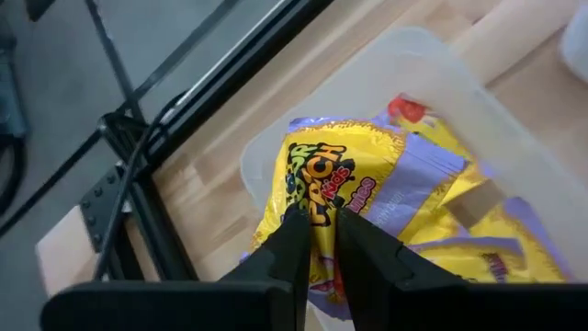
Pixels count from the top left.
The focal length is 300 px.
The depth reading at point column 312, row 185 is ten centimetres.
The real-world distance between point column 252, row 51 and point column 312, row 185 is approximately nineteen centimetres.
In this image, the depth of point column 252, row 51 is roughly twenty-six centimetres.
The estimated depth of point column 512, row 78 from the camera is nineteen centimetres.
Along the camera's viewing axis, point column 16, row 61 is two hundred twenty-two centimetres out.
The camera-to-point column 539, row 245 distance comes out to fifteen centimetres.
